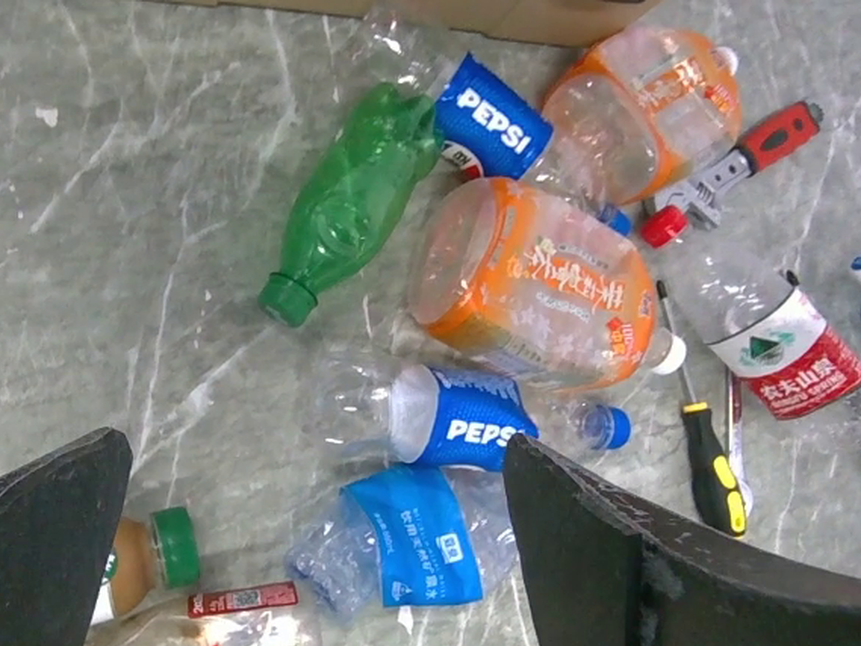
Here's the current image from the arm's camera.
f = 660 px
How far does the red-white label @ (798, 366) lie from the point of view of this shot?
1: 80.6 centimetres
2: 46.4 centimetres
2: 46.4 centimetres

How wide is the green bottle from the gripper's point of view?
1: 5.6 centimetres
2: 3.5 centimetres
1: 5.6 centimetres

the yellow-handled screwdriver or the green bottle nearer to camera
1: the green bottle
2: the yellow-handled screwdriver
1: the green bottle

